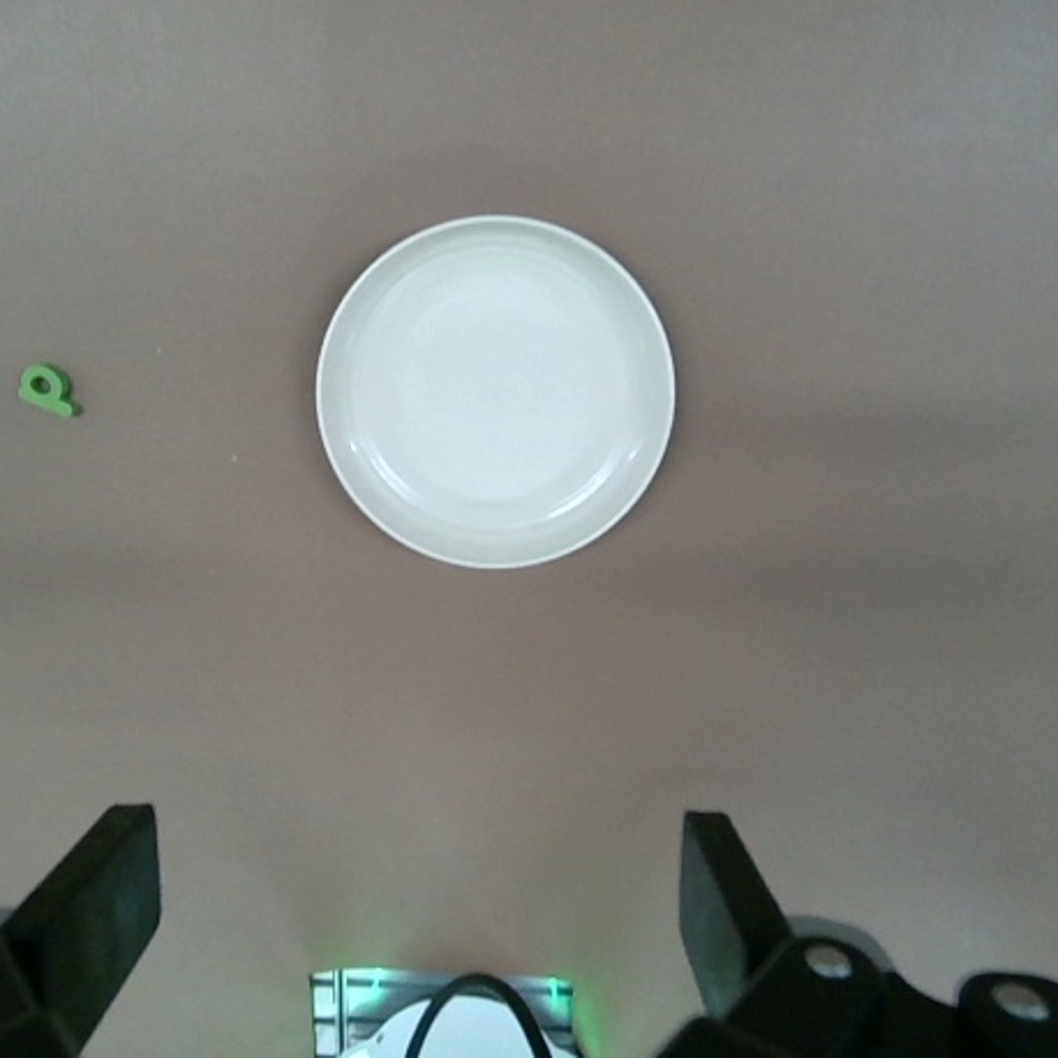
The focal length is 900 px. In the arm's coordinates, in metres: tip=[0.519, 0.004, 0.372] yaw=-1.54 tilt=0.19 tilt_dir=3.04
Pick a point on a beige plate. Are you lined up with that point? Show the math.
Beige plate: pixel (493, 393)
Spot straight below the gripper: (475, 420)
Error right in the image ≈ 0.010 m
Error up in the image ≈ 0.016 m
Image right, in the arm's axes = (cos(yaw), sin(yaw)) = (cos(-1.54), sin(-1.54)) = (0.031, -1.000)
Image up, in the arm's axes = (-sin(yaw), cos(yaw)) = (1.000, 0.031)
Move = error right × image right + error up × image up = 0.010 × (0.031, -1.000) + 0.016 × (1.000, 0.031) = (0.016, -0.010) m
New position = tip + move = (0.519, 0.004) + (0.016, -0.010) = (0.535, -0.006) m
Distance to move = √(0.016² + (-0.010)²) = 0.019 m
Lined up (within 0.02 m)? 0.019 < 0.02, so yes
